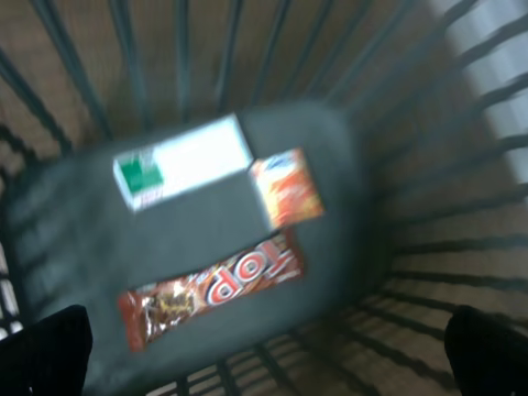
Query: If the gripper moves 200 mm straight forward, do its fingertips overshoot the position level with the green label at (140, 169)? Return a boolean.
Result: False
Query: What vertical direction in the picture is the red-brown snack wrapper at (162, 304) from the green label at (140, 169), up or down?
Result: down
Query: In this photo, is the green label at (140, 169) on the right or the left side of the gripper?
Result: left
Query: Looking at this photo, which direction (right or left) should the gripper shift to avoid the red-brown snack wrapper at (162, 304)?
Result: right
